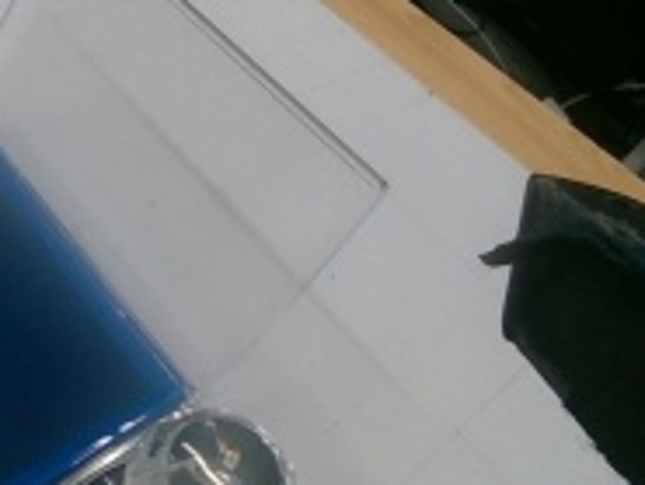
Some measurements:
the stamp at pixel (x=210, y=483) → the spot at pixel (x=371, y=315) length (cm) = 15.1
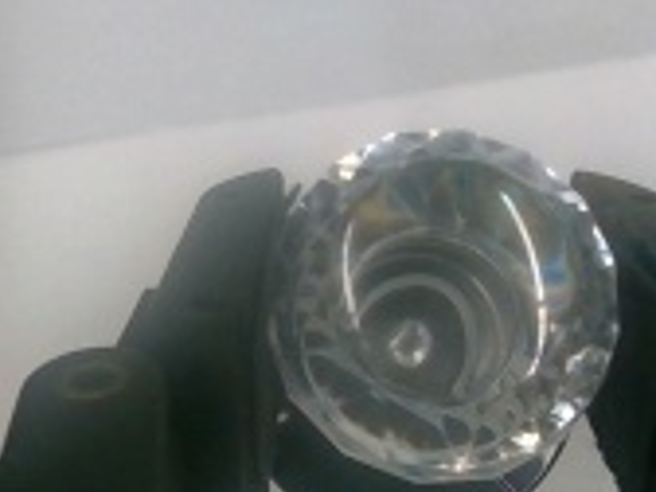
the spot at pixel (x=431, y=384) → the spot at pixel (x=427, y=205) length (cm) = 1.9
